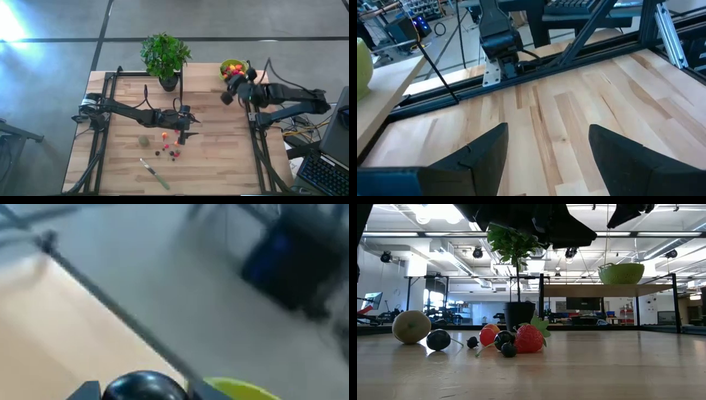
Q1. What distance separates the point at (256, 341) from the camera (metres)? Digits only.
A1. 2.38

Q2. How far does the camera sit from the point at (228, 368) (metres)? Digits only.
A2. 2.07

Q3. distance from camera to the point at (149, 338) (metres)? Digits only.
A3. 1.95

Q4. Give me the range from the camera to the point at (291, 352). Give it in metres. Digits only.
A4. 2.46

